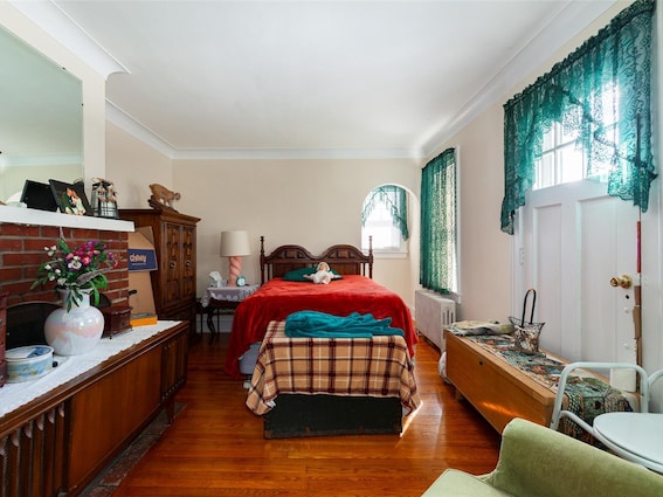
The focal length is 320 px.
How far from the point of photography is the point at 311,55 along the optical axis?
92.4 inches

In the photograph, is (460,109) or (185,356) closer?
(185,356)

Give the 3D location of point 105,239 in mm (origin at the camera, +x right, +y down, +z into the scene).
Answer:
(-1591, -66, 2176)

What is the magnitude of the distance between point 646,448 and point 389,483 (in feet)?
3.59

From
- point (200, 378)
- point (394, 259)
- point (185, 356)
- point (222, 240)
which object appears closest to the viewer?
point (185, 356)

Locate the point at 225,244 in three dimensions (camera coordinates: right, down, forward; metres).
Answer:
(-1.47, -0.05, 4.33)

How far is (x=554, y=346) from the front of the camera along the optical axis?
2.24 m

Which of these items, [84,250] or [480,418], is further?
[480,418]

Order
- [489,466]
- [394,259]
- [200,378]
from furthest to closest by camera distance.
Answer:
1. [394,259]
2. [200,378]
3. [489,466]

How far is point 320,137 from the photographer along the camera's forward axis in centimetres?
422

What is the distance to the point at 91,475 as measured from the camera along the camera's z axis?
4.30 ft

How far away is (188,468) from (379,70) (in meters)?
3.04

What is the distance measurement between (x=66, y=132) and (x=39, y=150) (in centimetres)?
27

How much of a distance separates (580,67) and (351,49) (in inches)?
55.0

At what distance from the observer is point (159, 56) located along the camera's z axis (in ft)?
7.62

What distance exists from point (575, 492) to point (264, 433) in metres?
1.66

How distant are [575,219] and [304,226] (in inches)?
133

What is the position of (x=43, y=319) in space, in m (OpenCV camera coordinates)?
(-1.47, 0.36, 1.57)

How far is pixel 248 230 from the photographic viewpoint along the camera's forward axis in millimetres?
4777

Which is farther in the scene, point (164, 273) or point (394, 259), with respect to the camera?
point (394, 259)

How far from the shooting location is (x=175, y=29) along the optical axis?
2.03 m

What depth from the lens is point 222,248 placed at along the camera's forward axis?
14.2 feet

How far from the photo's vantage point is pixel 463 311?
139 inches
